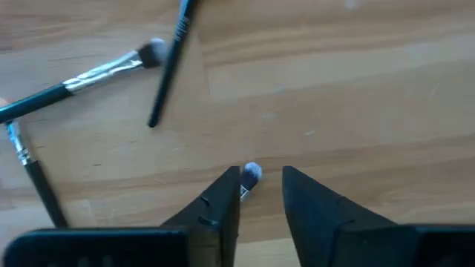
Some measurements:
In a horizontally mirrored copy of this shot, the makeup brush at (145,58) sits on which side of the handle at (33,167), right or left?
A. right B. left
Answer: B. left
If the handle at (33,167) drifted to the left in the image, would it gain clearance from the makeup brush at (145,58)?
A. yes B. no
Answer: A. yes
